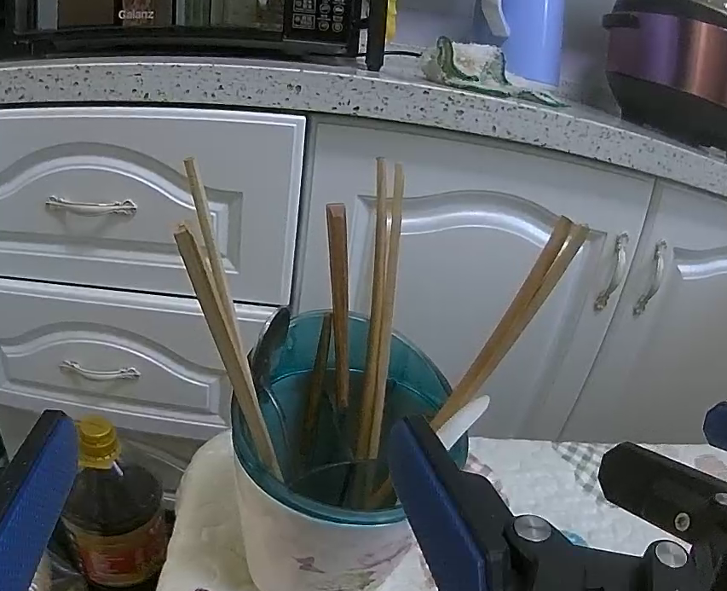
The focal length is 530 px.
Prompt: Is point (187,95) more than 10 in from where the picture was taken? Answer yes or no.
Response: yes

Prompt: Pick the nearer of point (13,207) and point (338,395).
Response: point (338,395)

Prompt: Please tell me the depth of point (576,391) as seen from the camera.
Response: 28.8 in

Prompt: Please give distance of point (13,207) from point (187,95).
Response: 9.9 in

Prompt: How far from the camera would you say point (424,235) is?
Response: 23.4 in

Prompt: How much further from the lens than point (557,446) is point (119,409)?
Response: 7.5 in

